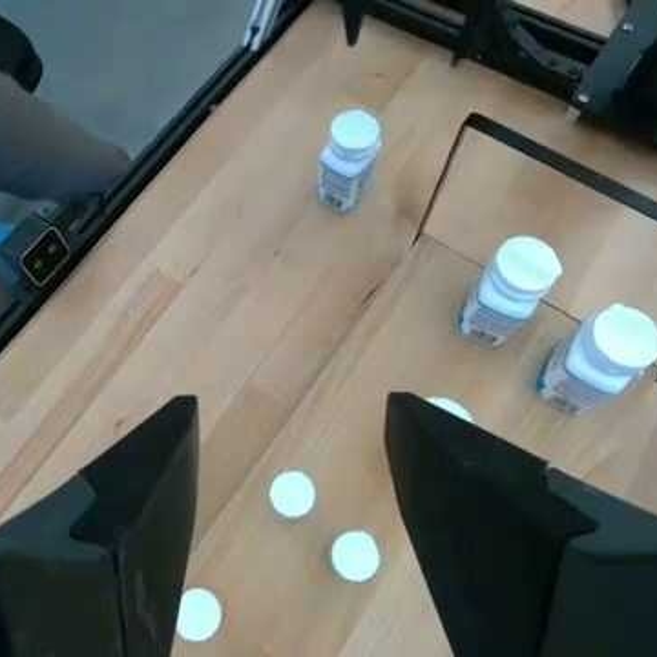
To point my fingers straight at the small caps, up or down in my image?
Down.
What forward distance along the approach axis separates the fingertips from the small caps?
Roughly 192mm.
